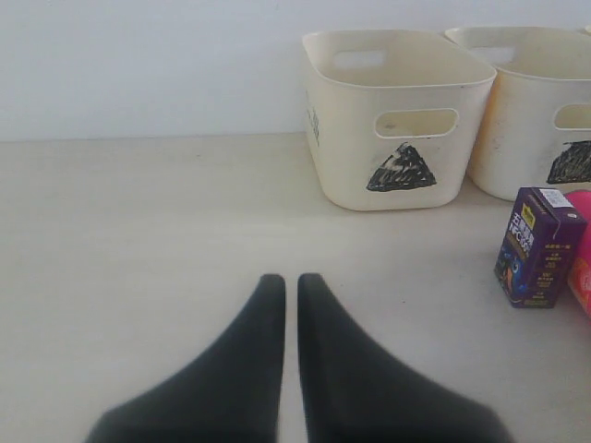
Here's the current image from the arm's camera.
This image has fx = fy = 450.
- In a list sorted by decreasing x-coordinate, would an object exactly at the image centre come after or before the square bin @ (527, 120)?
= after
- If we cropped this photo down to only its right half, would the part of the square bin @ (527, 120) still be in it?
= yes
